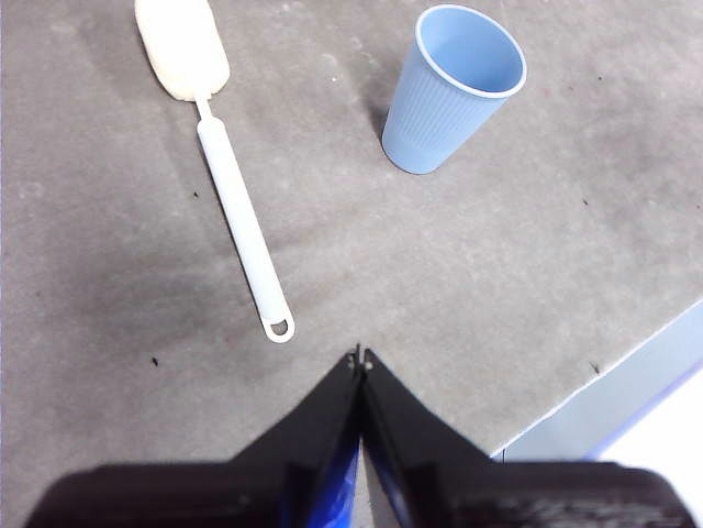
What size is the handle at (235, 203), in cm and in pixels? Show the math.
Real size ≈ 16.8 cm
Edges: (205, 116), (284, 341)
Apparent size = √((284 − 205)² + (341 − 116)²) = 238 px
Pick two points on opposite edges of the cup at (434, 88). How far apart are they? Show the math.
Real size ≈ 7.0 cm
Edges: (400, 78), (498, 108)
Apparent size = √((498 − 400)² + (108 − 78)²) = 102 px
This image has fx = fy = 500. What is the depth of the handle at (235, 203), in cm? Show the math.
Depth = focal length × real size ÷ apparent size = 500 × 16.8 ÷ 238 = 35.3 cm
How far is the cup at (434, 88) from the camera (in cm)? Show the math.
Depth = focal length × real size ÷ apparent size = 500 × 7.0 ÷ 102 = 34.3 cm
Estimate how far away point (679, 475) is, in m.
0.385
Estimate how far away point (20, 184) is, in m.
0.319
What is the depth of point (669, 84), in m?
0.596
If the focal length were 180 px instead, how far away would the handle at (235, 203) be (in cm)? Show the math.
Depth = focal length × real size ÷ apparent size = 180 × 16.8 ÷ 238 = 12.7 cm
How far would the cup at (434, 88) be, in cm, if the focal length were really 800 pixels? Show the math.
Depth = focal length × real size ÷ apparent size = 800 × 7.0 ÷ 102 = 54.9 cm
